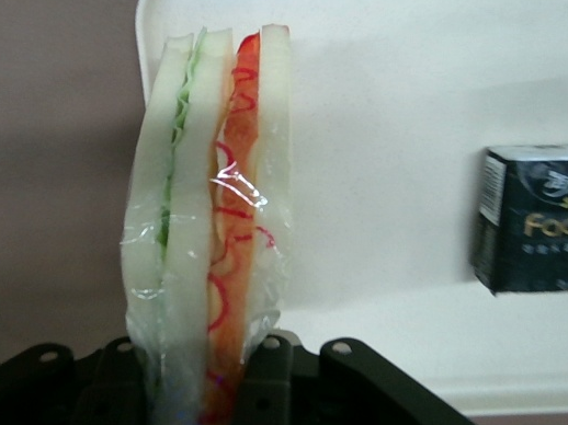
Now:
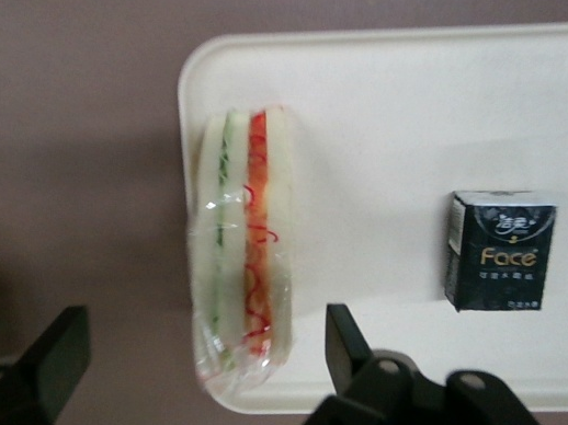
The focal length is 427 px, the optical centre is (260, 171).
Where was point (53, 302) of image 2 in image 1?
out of view
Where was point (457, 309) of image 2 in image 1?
[493, 292]
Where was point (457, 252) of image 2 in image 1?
[494, 222]
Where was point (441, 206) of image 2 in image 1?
[470, 166]
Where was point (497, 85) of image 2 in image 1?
[542, 8]
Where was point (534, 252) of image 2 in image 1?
out of view
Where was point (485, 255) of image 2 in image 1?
[530, 224]
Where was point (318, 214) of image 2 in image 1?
[318, 180]
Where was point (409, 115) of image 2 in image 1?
[431, 50]
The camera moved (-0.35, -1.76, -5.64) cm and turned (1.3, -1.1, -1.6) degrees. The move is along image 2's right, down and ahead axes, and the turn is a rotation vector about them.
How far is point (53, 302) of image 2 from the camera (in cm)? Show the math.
In image 1: out of view, so can't triangulate
Depth by eye ≈ 30.8 cm
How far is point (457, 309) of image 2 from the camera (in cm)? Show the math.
In image 1: (493, 292)
Lens distortion: small
With the camera's turn undone = (493, 292) rotated by (-1.3, 1.1, 1.6) degrees = (502, 311)
Shift in x = 502 - 457 = 45 px
Pixels from centre = 502 - 260 = 242 px
Depth = (focal length × move right - pixels from centre × move ahead) / shift = (427 × (-0.35) - 242 × (-5.64)) / 45 = (-149.45 - (-1364.88)) / 45 = 1215.43 / 45 = 27.0 cm
